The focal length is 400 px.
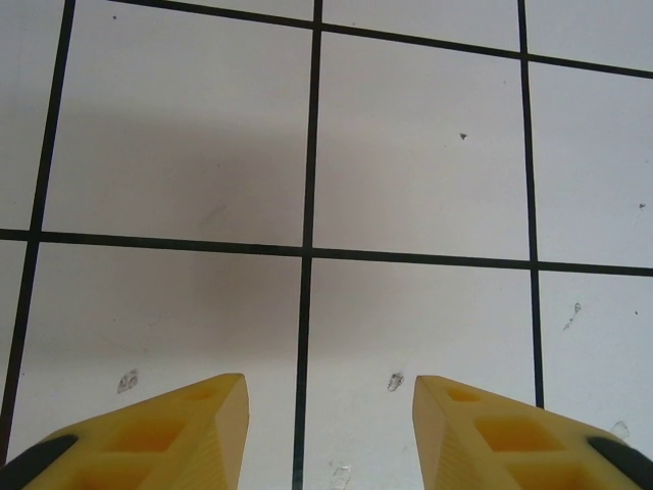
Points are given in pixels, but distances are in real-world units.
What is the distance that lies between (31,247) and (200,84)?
0.089 m

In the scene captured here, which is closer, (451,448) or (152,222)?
(451,448)

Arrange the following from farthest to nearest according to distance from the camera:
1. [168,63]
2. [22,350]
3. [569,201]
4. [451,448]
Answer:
[569,201] > [168,63] > [22,350] > [451,448]

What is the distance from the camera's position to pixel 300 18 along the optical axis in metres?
0.175

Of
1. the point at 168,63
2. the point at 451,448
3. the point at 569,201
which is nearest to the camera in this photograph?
the point at 451,448

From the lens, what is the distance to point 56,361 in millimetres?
141

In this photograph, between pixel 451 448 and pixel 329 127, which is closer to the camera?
pixel 451 448

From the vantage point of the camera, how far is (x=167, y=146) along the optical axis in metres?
0.158

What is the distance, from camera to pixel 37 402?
0.138 meters

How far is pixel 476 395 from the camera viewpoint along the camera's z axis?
8.0 centimetres

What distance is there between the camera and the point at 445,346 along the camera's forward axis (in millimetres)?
164

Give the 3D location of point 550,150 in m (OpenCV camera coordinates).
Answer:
(0.105, -0.045, 0.186)

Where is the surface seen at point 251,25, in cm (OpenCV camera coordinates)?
(-3.1, -9.5, 17.1)

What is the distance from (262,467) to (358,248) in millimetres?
89

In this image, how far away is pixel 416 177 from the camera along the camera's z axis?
173 mm

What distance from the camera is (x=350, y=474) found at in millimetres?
151

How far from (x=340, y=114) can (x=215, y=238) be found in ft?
0.241

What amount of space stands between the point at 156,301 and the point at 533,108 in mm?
185

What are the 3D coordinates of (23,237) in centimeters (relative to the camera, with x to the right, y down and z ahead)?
(-10.9, -0.4, 14.5)

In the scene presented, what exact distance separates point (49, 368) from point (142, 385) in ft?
0.105

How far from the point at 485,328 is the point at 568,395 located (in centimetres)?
4.7

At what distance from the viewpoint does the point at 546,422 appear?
2.70 inches

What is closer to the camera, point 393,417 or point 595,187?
point 393,417
